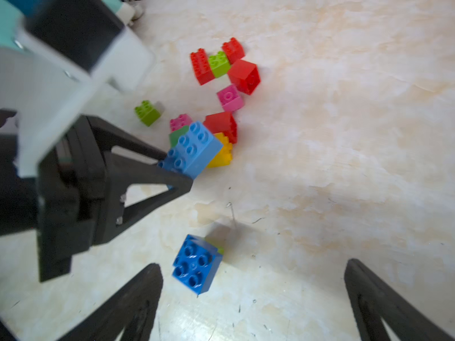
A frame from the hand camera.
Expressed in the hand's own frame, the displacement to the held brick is 57 mm left, 19 mm up and 106 mm forward.
